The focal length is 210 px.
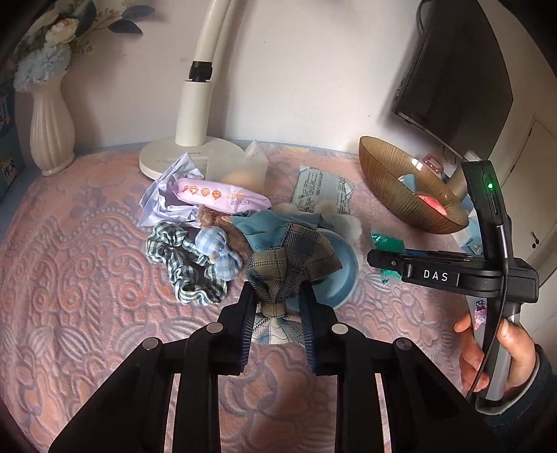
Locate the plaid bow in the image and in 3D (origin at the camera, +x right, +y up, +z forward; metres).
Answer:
(290, 266), at (0.008, -0.019, 0.121)

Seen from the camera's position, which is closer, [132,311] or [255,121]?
[132,311]

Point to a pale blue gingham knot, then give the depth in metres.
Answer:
(217, 252), 0.146 metres

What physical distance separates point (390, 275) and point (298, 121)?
1.145 ft

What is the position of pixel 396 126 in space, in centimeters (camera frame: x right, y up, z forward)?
(34.5, 30.5, 48.8)

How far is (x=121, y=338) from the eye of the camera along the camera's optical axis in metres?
0.110

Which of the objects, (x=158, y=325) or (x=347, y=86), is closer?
(x=158, y=325)

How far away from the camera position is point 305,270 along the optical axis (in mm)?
120

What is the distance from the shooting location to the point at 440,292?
0.231 m

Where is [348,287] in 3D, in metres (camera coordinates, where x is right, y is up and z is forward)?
(0.058, -0.044, 0.160)

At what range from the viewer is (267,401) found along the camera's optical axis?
11.4cm

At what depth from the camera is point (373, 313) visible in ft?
0.613

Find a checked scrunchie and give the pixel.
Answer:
(181, 265)

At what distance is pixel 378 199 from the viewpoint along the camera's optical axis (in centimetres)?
33.5

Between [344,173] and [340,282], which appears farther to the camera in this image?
[344,173]

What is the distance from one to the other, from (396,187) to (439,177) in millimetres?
420

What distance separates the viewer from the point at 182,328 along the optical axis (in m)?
0.134

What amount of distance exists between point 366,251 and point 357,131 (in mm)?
368

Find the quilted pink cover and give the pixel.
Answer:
[87, 296]

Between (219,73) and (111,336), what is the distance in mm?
383

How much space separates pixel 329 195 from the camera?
25.6 centimetres
